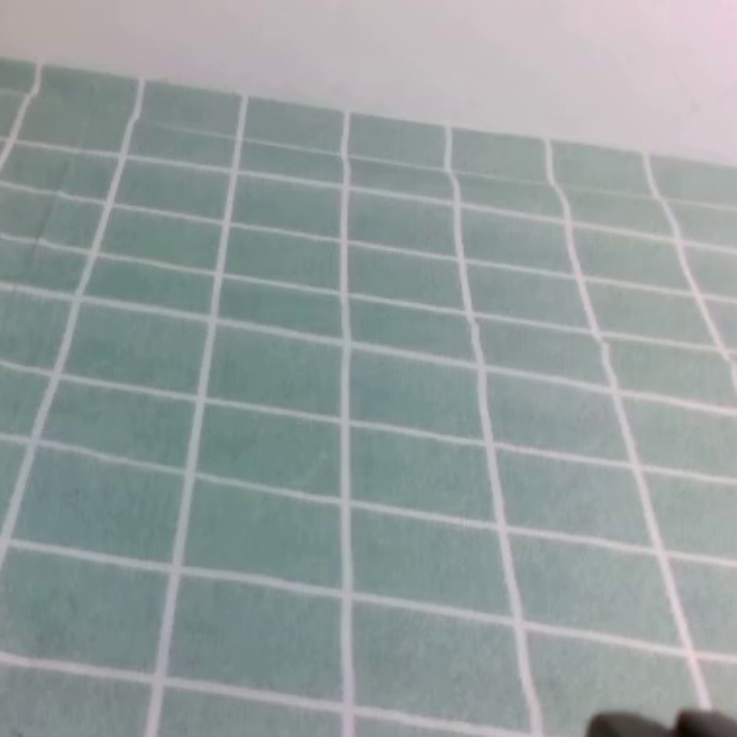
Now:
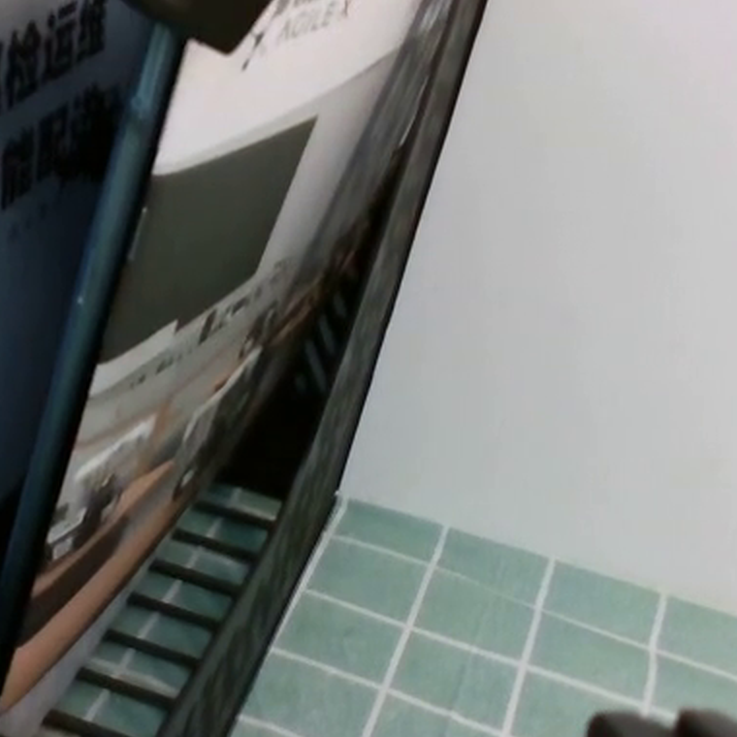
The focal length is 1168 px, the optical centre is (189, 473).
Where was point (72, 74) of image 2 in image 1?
out of view
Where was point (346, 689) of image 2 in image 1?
out of view
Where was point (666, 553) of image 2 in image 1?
[240, 54]
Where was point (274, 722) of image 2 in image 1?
out of view
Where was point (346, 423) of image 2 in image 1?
out of view
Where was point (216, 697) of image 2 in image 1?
out of view
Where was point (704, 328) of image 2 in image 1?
out of view
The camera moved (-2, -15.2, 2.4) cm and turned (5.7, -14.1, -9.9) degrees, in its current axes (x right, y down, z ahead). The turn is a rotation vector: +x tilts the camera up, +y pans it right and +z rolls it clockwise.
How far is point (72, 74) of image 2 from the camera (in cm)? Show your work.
Match in image 1: out of view, so can't triangulate
Estimated depth ≈ 30.6 cm
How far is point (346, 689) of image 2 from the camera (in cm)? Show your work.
Match in image 1: out of view, so can't triangulate
Estimated depth ≈ 44.4 cm
